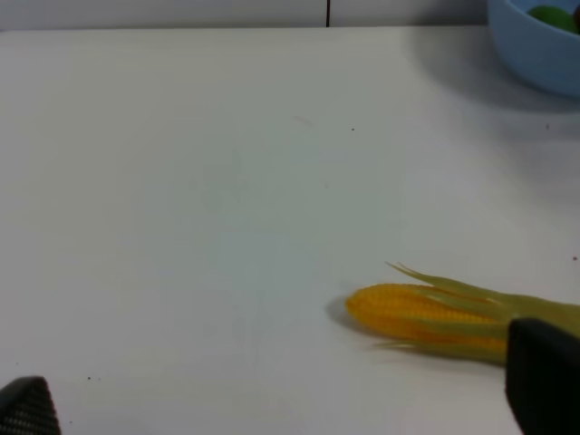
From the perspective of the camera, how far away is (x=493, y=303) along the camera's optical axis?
0.391 meters

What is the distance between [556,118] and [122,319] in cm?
48.0

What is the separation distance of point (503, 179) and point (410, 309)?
0.677 feet

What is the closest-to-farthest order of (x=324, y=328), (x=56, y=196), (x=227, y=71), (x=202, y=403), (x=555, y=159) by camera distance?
1. (x=202, y=403)
2. (x=324, y=328)
3. (x=56, y=196)
4. (x=555, y=159)
5. (x=227, y=71)

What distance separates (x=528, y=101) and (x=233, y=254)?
1.229ft

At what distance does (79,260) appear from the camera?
1.517 feet

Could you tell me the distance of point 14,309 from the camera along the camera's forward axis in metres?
0.431

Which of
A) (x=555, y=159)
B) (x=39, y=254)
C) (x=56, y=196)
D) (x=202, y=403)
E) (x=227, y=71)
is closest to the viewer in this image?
(x=202, y=403)

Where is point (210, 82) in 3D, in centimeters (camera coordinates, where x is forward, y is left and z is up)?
(62.0, 9.5, 15.6)

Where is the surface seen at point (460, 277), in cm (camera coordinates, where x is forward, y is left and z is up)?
(45.9, -13.8, -4.7)

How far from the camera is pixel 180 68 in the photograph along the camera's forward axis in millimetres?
635

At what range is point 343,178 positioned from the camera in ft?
1.737

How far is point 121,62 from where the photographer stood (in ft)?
2.100

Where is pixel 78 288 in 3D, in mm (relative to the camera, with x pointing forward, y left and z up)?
(445, 174, -54)

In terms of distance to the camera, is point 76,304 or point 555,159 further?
point 555,159

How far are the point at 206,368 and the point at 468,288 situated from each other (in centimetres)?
20.2

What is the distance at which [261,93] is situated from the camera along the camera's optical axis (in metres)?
0.608

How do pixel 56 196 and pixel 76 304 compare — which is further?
pixel 56 196

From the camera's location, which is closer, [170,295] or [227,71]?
[170,295]

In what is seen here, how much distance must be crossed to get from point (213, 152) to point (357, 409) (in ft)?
0.937

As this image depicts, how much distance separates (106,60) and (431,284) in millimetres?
454

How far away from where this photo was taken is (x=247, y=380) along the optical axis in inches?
15.69

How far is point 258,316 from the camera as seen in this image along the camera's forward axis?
43.1 cm
